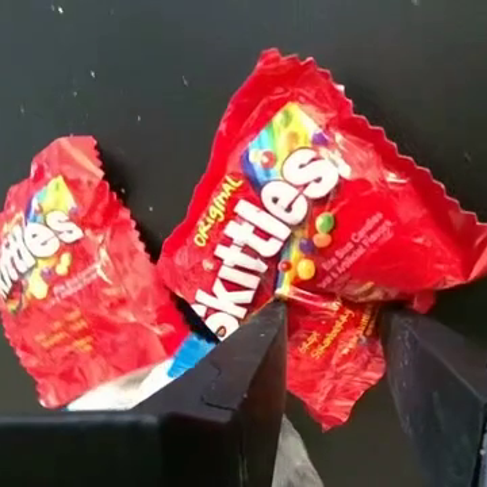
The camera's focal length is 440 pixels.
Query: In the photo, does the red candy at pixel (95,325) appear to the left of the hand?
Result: Yes
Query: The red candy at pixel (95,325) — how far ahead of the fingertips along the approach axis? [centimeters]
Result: 2.6 centimeters
